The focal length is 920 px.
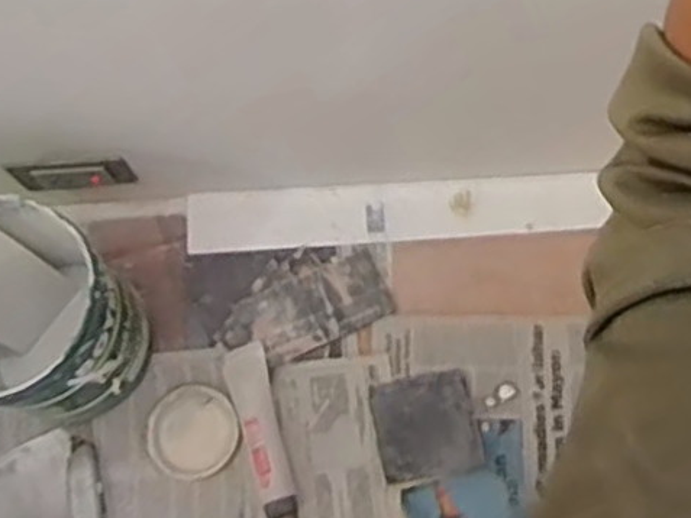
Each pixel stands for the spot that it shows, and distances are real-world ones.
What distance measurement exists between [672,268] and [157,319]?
0.799 metres

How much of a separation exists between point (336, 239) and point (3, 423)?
15.41 inches

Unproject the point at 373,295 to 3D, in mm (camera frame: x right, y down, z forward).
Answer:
(30, 39, 976)

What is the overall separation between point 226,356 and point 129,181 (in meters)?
0.209

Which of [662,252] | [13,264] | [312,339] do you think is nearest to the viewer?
[662,252]

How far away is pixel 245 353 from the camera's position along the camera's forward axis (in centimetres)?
95.2

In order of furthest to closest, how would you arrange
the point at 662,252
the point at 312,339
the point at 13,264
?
the point at 312,339 > the point at 13,264 > the point at 662,252

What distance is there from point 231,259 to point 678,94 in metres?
0.777

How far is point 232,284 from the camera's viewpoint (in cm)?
98.0

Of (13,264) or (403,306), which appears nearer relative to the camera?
(13,264)

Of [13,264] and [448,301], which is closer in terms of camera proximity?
[13,264]

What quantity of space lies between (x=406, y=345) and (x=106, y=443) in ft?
1.046

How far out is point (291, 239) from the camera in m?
0.990

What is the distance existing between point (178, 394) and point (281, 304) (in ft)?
0.455

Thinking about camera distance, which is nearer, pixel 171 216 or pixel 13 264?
pixel 13 264

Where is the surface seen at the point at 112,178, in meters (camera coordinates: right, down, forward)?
(-0.243, -0.084, 0.975)

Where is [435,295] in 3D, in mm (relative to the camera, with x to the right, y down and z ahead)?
(96, 39, 977)

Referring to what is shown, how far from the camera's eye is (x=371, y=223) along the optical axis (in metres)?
1.005

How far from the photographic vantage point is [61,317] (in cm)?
93.9

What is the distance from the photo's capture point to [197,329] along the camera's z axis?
972 mm

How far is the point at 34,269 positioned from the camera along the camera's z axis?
0.891 meters

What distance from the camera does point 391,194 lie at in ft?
3.326

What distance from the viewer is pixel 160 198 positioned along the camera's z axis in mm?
999
